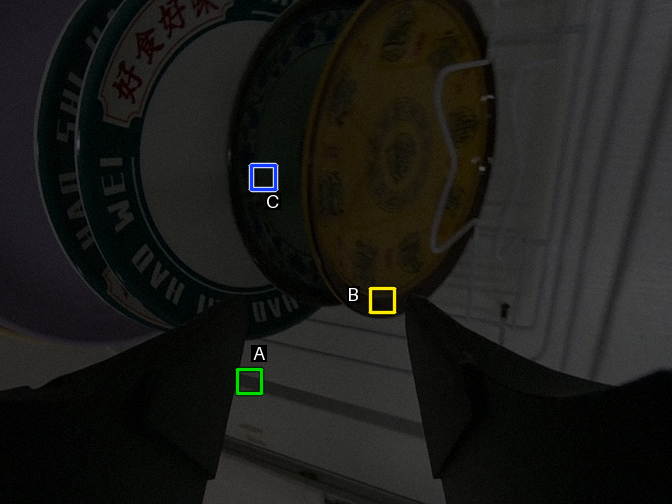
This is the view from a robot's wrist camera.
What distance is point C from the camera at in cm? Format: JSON {"estimate_cm": 18.1}
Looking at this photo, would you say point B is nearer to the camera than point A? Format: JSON {"estimate": true}
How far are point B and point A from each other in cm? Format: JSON {"estimate_cm": 27.7}
